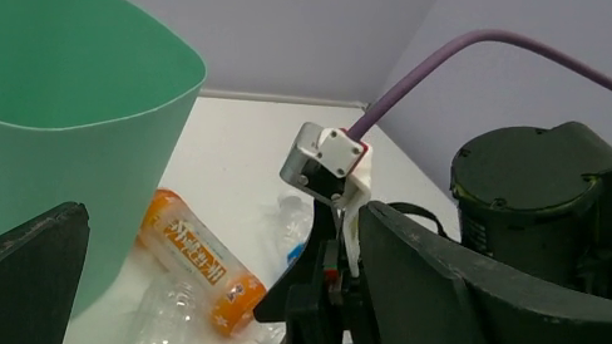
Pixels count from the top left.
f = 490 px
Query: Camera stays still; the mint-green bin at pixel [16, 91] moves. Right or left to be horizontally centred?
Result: right
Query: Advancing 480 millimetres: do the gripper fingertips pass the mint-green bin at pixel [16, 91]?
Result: yes
